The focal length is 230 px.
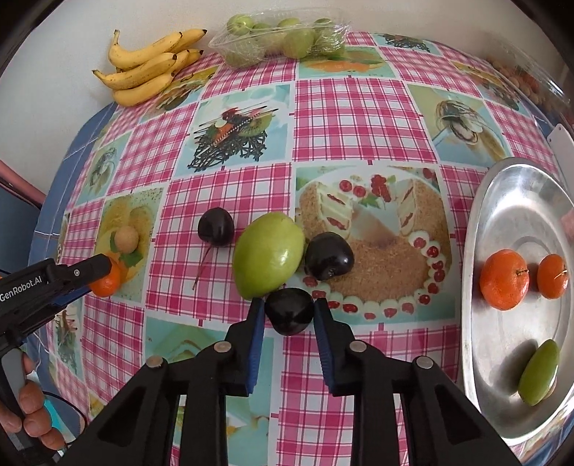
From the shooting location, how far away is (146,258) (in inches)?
6.71

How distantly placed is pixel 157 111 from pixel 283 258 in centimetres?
30.5

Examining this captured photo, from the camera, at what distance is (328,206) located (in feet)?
0.499

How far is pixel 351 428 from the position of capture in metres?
0.096

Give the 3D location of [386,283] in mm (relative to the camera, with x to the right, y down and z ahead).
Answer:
(62, 31, 127)

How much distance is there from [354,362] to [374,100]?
220 millimetres

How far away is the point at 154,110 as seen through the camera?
0.261 metres

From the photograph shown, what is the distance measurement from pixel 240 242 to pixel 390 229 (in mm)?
96

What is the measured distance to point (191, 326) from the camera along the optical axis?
0.464 feet

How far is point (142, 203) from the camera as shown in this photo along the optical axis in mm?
194

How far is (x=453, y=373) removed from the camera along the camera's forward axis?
0.309ft

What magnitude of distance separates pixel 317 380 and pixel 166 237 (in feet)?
0.526

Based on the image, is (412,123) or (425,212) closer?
(425,212)

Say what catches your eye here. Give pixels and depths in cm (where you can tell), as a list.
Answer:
- metal plate [524,200]
- large green fruit [267,254]: 11.5 cm
- dark plum [288,317]: 11.3 cm

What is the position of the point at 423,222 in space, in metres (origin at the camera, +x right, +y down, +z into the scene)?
(0.095, -0.009, 0.135)

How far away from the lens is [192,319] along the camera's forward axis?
0.469ft

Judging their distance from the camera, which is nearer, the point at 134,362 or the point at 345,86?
the point at 134,362

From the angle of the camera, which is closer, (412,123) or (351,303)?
(351,303)
